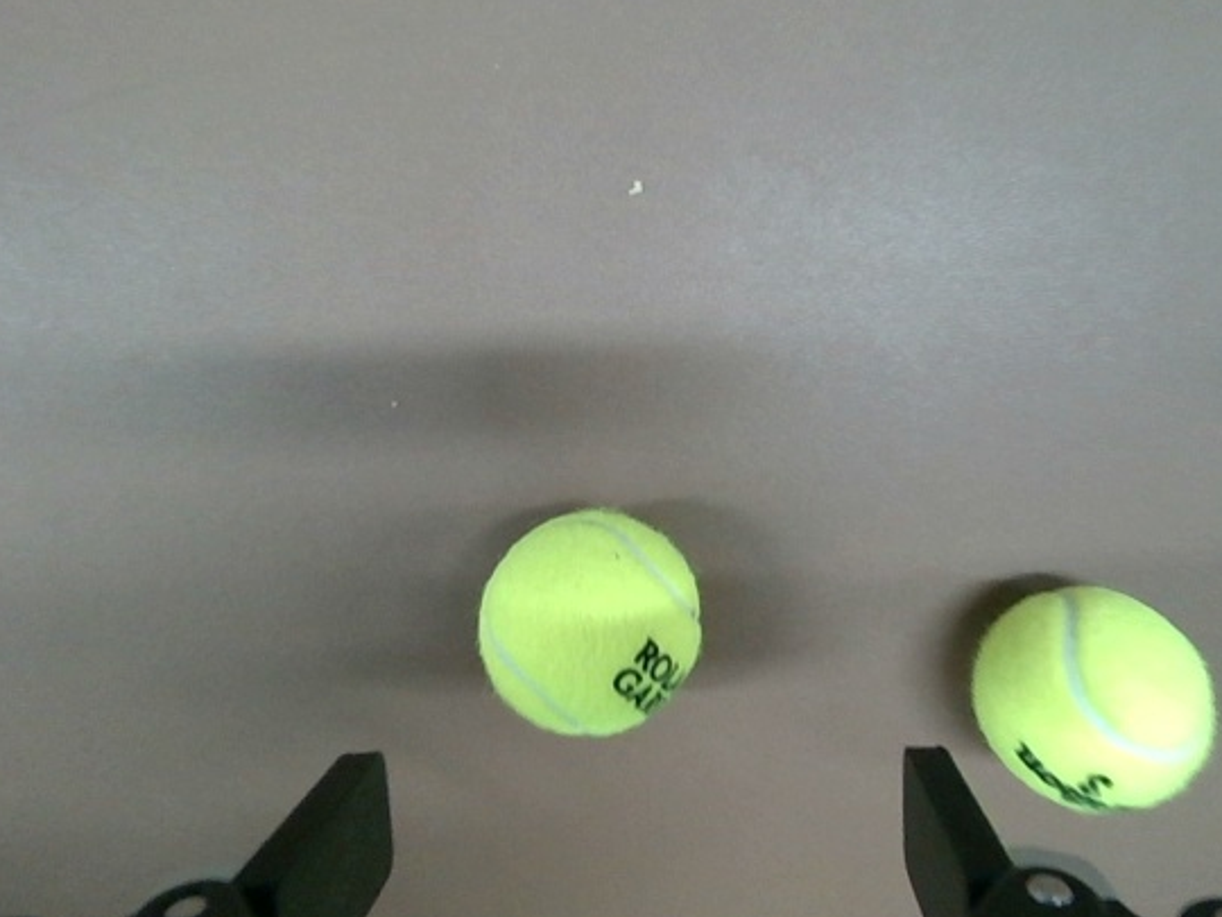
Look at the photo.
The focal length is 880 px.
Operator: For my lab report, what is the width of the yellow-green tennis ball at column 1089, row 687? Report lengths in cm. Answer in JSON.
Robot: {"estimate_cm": 6.6}
